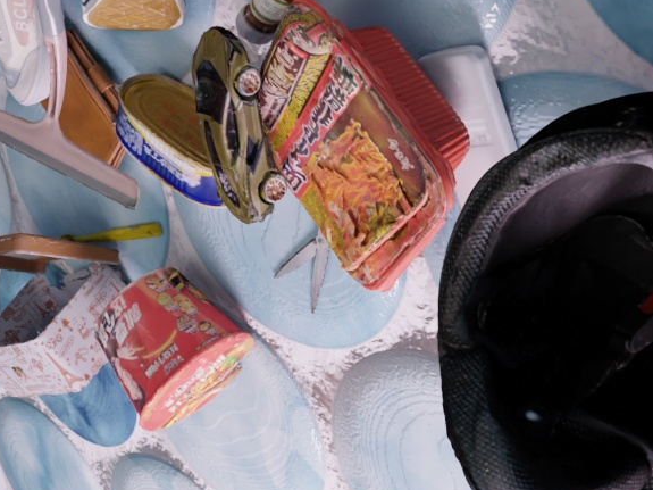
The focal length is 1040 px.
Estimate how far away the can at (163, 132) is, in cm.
93.0
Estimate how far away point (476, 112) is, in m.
0.729
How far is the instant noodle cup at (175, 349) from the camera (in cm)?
102.8
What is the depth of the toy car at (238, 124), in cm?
80.5
